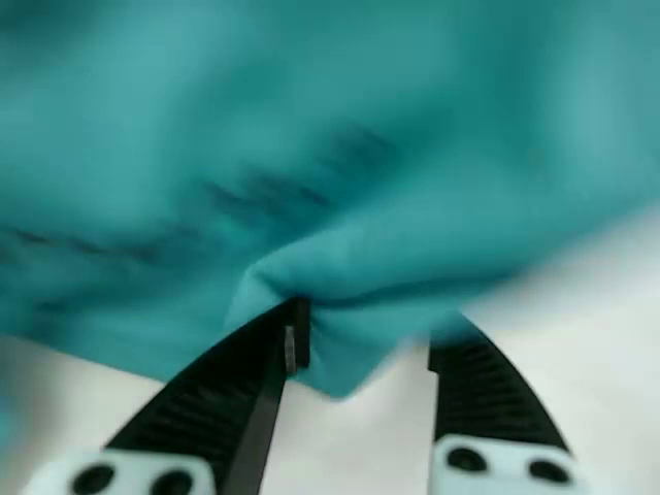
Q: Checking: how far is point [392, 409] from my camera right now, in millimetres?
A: 132 millimetres
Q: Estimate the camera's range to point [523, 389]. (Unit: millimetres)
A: 92 millimetres
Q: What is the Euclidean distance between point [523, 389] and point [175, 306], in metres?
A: 0.092 metres
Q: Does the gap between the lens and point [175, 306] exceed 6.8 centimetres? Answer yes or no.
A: yes
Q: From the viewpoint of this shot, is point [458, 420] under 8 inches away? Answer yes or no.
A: yes
